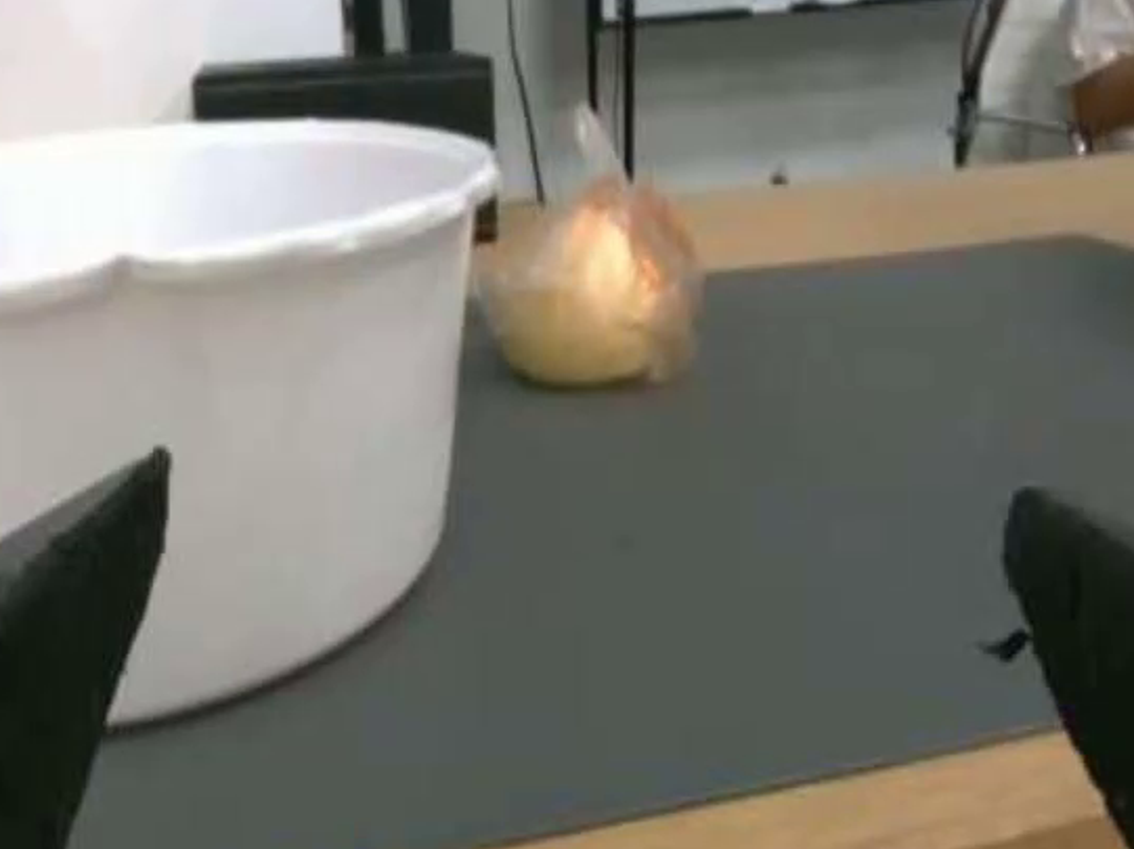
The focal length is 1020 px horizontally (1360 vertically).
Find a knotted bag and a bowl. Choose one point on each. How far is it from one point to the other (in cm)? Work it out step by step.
Knotted bag: pixel (590, 298), depth ≈ 43.3 cm
Bowl: pixel (105, 380), depth ≈ 22.6 cm
Gap in the image plane ≈ 13.3 cm
Depth gap = 43.3 − 22.6 = 20.7 cm
Straight-line distance = √(gap in the image plane² + depth gap²) = √(13.3² + 20.7²) = 24.6 cm
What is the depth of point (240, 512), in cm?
25.4
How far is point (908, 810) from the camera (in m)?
0.24
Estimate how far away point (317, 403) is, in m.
0.26
